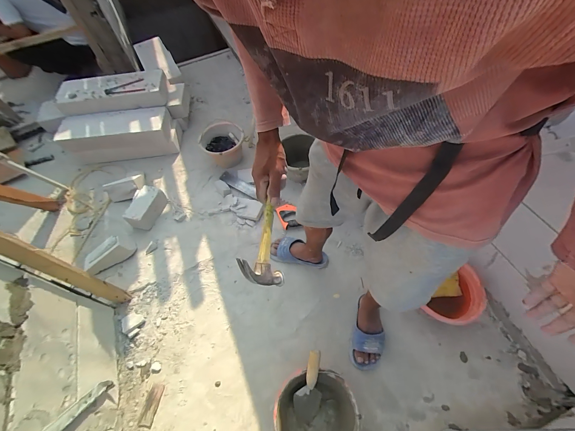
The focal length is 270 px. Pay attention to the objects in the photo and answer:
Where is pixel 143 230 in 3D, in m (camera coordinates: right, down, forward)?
(-0.681, 0.069, 1.261)

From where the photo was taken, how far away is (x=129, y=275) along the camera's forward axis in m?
1.160

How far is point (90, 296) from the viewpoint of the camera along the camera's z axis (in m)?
0.954

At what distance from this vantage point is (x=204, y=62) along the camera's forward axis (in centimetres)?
190.3

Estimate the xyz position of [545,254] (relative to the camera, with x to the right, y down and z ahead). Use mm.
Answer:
(737, 113, 763)

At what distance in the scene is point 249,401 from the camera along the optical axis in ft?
2.988

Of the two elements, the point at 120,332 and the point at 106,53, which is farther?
the point at 106,53

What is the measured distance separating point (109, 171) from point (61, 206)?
0.273m

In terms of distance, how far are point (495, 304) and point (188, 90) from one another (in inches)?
77.13

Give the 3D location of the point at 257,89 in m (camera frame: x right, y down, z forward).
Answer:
(-0.054, -0.222, 0.470)

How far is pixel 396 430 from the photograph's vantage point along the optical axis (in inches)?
32.78

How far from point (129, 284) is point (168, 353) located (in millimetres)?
341

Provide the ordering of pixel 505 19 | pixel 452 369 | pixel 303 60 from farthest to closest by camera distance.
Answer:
pixel 452 369 → pixel 303 60 → pixel 505 19

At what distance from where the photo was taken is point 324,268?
113.4 cm

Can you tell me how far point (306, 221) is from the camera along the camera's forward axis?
73.7 centimetres

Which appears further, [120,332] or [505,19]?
[120,332]

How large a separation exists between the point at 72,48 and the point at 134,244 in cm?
153.9

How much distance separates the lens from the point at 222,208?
1.282m

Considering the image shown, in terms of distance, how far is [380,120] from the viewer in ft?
0.911

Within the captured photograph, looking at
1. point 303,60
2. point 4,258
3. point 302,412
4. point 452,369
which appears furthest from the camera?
point 452,369

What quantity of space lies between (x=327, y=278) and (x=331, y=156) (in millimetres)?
711

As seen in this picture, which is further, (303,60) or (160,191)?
(160,191)

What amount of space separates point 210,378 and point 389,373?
2.047 ft
